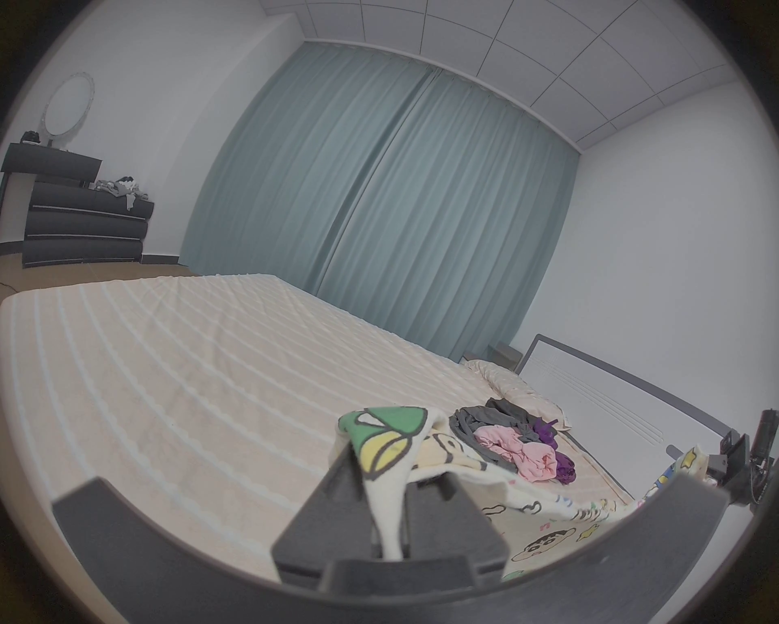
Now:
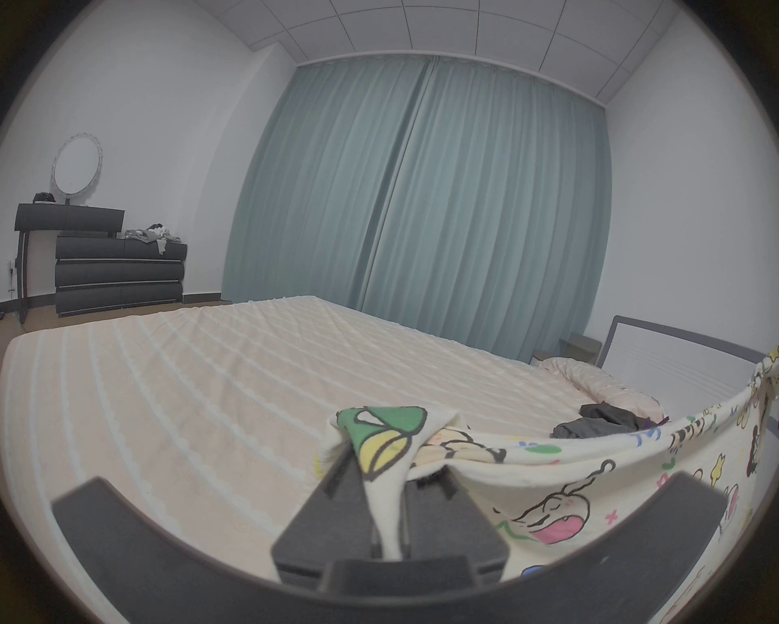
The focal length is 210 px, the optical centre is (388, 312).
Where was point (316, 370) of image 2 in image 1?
[281, 344]
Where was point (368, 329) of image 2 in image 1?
[322, 314]
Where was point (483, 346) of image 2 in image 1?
[420, 342]
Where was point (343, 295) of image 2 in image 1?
[302, 278]
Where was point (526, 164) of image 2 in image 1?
[491, 190]
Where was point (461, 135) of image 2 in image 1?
[439, 150]
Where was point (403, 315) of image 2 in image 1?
[354, 304]
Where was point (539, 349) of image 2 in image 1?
[469, 351]
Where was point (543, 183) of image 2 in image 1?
[501, 209]
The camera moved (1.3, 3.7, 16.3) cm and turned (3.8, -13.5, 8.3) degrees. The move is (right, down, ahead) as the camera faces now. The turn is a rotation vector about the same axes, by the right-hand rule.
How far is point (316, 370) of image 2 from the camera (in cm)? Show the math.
Same point in image 1: (281, 344)
Lens distortion: too large to triangulate
Estimated depth ≈ 48.1 cm
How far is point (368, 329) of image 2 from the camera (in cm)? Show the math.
Same point in image 1: (322, 314)
Lens distortion: small
Without the rotation = (322, 314) rotated by (-3.8, 13.5, -8.3) degrees = (375, 333)
Shift in x = 375 - 368 = 7 px, too small to triangulate
Estimated depth ≈ 94.0 cm
